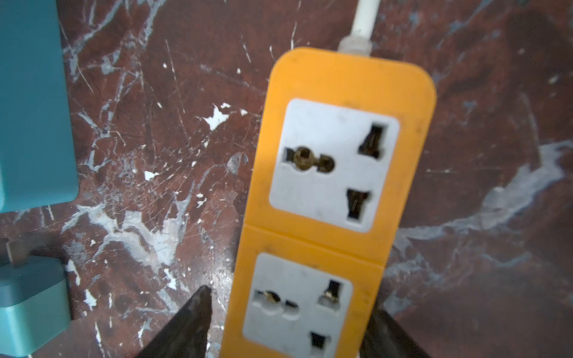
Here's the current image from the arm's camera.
The orange strip seen at (340, 77) — how much sideways and how much up or down to line up in cm?
right 1.8, then up 8.7
